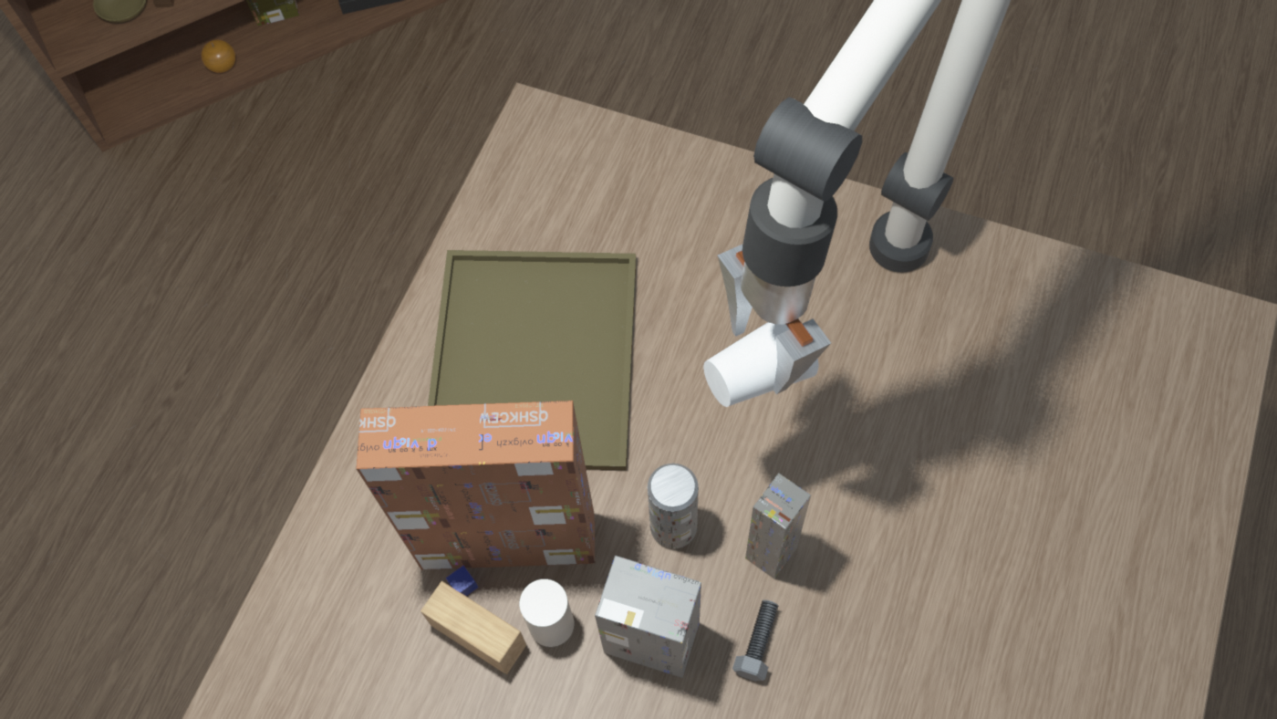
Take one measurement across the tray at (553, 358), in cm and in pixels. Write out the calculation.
Physical span ≈ 23.8 cm
Opposite edges: (434, 353), (630, 362)
Span in pixels = sqrt((630 - 434)^2 + (362 - 353)^2) = 196 px
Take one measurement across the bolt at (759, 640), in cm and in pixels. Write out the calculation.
Physical span ≈ 8.6 cm
Opposite edges: (747, 678), (772, 602)
Span in pixels = sqrt((772 - 747)^2 + (678 - 602)^2) = 80 px
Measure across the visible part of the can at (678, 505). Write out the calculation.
Physical span ≈ 5.0 cm
Opposite edges: (648, 505), (697, 505)
Span in pixels = 697 - 648 = 49 px
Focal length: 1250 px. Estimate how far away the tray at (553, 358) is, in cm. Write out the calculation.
Depth = focal length * physical span / span in pixels = 1250 * 23.8 / 196 = 151.8 cm
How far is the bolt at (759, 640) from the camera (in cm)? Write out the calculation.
Depth = focal length * physical span / span in pixels = 1250 * 8.6 / 80 = 134.4 cm
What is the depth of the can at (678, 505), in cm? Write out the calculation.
Depth = focal length * physical span / span in pixels = 1250 * 5.0 / 49 = 127.6 cm
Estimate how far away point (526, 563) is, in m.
1.389
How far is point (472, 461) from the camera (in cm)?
112.0
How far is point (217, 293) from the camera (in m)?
2.429
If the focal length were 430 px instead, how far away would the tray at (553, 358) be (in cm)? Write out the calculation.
Depth = focal length * physical span / span in pixels = 430 * 23.8 / 196 = 52.2 cm
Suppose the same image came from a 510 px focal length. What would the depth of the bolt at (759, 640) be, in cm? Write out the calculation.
Depth = focal length * physical span / span in pixels = 510 * 8.6 / 80 = 54.8 cm
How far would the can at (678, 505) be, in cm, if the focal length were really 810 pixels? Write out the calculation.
Depth = focal length * physical span / span in pixels = 810 * 5.0 / 49 = 82.7 cm
